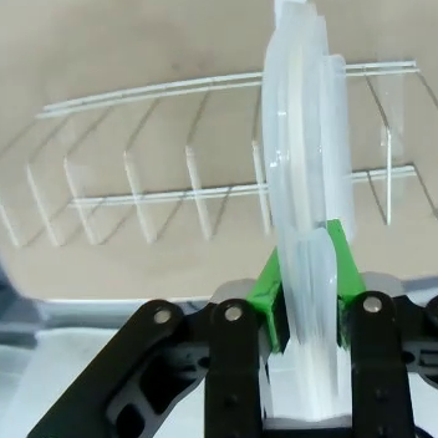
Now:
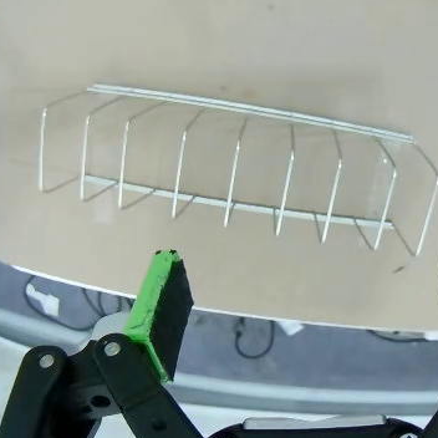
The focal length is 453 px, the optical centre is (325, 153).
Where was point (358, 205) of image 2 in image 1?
[373, 154]
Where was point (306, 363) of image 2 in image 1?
hidden
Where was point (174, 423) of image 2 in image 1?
on the gripper
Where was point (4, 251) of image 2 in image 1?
[31, 290]
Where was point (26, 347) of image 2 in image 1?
[115, 329]
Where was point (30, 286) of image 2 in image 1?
hidden
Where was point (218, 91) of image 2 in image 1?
[170, 73]
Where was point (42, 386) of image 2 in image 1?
on the gripper
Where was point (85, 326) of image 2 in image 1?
hidden
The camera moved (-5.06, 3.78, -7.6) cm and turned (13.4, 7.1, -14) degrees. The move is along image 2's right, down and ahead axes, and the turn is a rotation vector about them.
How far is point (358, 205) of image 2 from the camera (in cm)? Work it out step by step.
Same point in image 1: (373, 154)
Lens distortion: small
Corrected for the turn = (373, 154) rotated by (-13.4, -7.1, 14) degrees = (303, 266)
Shift in y = 266 - 205 = 61 px
Pixels from centre = 266 - 153 = 113 px
Depth = (focal length * move down - pixels from centre * move ahead) / shift = (453 * 3.78 - 113 * (-7.6)) / 61 = (1712.34 - (-858.8)) / 61 = 2571.14 / 61 = 42.1 cm
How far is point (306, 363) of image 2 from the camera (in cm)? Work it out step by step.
Same point in image 1: hidden, so can't triangulate
Depth by eye: about 150.7 cm
